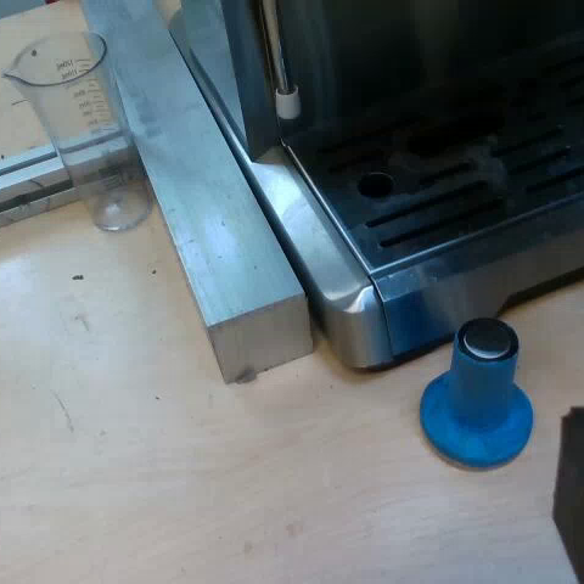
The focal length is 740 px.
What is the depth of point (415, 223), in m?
0.363
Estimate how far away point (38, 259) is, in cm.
47.0
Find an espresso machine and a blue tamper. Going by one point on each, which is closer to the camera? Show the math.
Espresso machine: at (432, 149), depth ~ 39.8 cm
Blue tamper: at (476, 413), depth ~ 32.2 cm
Comparison: 32.2 < 39.8
Closer: blue tamper
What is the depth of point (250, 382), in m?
0.387
